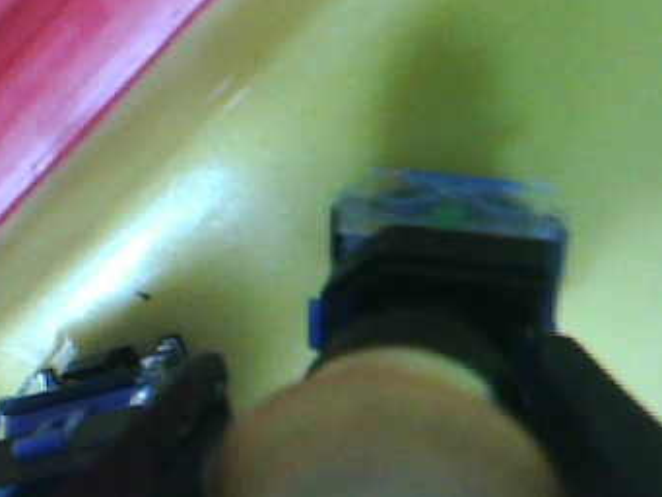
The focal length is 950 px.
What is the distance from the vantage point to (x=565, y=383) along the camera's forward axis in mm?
100

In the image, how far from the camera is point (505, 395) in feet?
0.339

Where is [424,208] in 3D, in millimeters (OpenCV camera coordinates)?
(15, -7, 157)

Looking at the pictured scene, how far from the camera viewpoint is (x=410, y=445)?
0.291ft

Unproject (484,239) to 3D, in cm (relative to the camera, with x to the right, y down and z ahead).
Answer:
(2.1, -0.1, 12.8)

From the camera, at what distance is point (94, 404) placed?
0.163 m

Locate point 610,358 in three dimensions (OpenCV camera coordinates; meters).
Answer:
(0.052, 0.020, 0.178)

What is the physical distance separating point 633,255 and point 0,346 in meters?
0.117

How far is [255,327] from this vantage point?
18.0 cm

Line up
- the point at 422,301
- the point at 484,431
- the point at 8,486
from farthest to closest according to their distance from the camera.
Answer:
the point at 8,486 → the point at 422,301 → the point at 484,431

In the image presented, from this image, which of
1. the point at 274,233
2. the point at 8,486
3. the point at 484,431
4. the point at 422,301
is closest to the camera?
the point at 484,431

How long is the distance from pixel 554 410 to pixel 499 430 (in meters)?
0.013

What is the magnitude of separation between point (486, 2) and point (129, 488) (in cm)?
10.3

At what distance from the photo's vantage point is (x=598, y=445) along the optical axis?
0.088 meters

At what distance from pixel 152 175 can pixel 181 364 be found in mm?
35

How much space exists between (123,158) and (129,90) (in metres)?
0.030

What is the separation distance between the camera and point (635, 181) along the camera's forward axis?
0.543 ft

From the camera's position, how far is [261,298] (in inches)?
7.01

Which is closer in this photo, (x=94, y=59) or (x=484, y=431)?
(x=484, y=431)

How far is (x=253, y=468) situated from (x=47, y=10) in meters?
0.080

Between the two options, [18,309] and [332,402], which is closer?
[332,402]

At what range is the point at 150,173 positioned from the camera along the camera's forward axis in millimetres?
169

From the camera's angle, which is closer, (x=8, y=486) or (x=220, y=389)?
(x=220, y=389)
